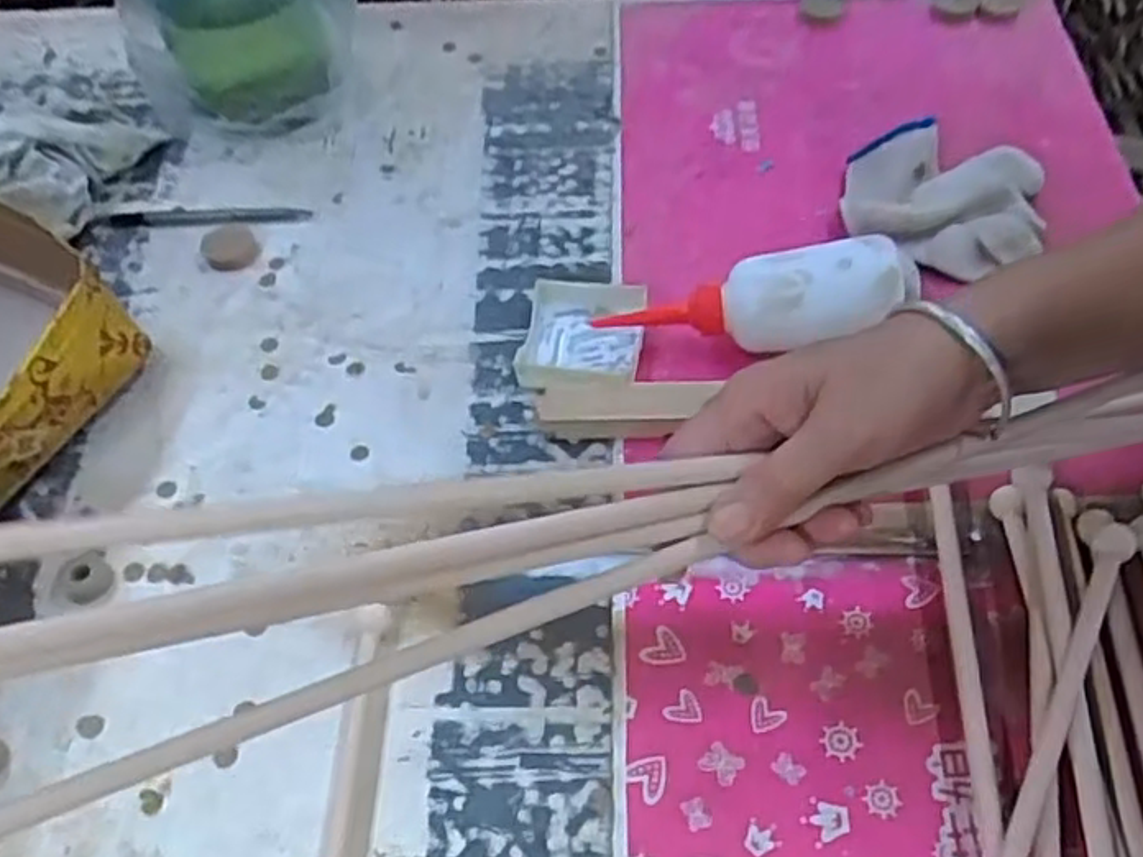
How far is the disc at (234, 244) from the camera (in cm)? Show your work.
Edges: (200, 247), (261, 247)
Real size: about 4.2 cm
Size in pixels = 261 - 200 = 61 px
Focal length: about 940 px
Distance = focal length * real size / size in pixels = 940 * 4.2 / 61 = 64.7 cm
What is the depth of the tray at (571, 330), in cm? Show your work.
Edges: (518, 348), (641, 348)
Real size: about 7.6 cm
Size in pixels = 641 - 518 = 123 px
Distance = focal length * real size / size in pixels = 940 * 7.6 / 123 = 58.1 cm
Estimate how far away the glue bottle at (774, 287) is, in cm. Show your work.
Edges: (596, 327), (903, 251)
Real size: about 19.1 cm
Size in pixels = sqrt((903 - 596)^2 + (327 - 251)^2) = 316 px
Distance = focal length * real size / size in pixels = 940 * 19.1 / 316 = 56.8 cm
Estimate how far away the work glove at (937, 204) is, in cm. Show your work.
Edges: (842, 185), (1044, 185)
Real size: about 13.4 cm
Size in pixels = 1044 - 842 = 202 px
Distance = focal length * real size / size in pixels = 940 * 13.4 / 202 = 62.4 cm
